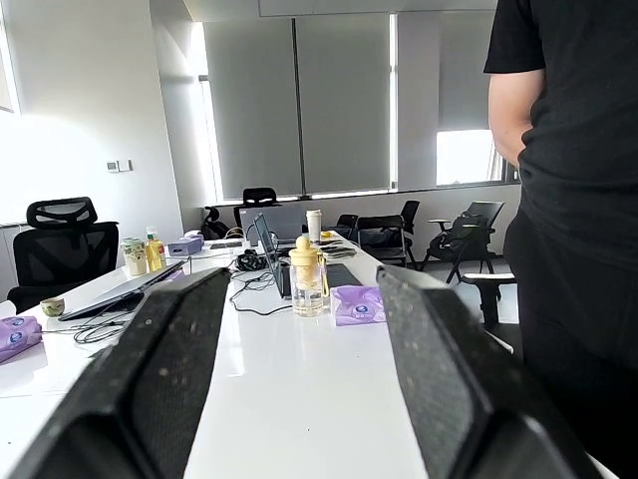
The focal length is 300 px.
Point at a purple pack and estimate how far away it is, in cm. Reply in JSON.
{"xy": [355, 304], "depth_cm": 64.8}
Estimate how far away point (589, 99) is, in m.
0.370
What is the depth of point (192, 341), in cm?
7.5
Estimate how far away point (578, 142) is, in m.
0.384
